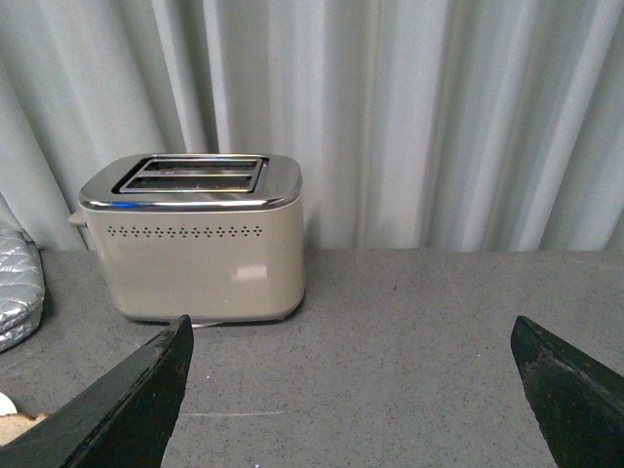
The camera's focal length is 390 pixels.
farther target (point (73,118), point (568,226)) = point (568,226)
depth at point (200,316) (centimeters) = 49.0
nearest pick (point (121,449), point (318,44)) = point (121,449)
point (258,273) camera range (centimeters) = 45.6
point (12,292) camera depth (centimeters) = 50.3
